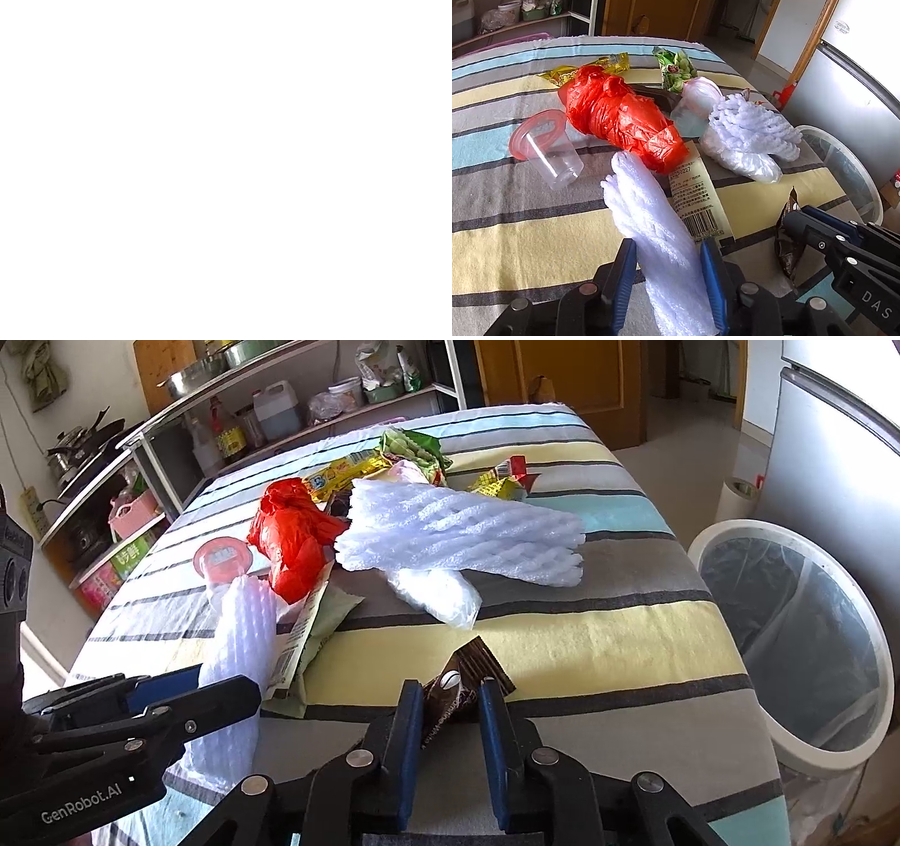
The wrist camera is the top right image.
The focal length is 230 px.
Q1. will need to grip the red plastic bag @ (619, 112), how wide is it
Measure in cm.
A1. ~4.1 centimeters

